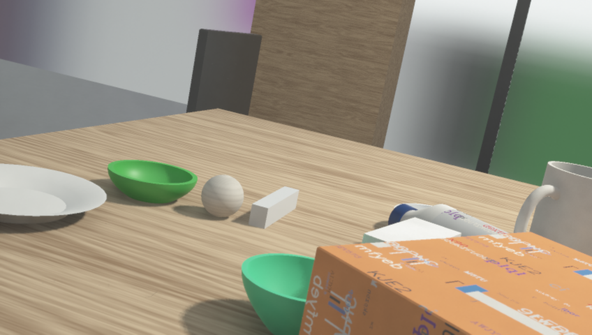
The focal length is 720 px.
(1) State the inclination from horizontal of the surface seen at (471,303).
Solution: About 0°.
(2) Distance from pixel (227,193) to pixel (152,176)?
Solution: About 0.111 m.
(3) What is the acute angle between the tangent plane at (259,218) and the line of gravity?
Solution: About 0°.
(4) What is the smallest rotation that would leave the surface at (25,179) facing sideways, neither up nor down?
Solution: About 66°.
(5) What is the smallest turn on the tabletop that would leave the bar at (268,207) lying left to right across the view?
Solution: About 72°.
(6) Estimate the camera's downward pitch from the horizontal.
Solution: About 12°.
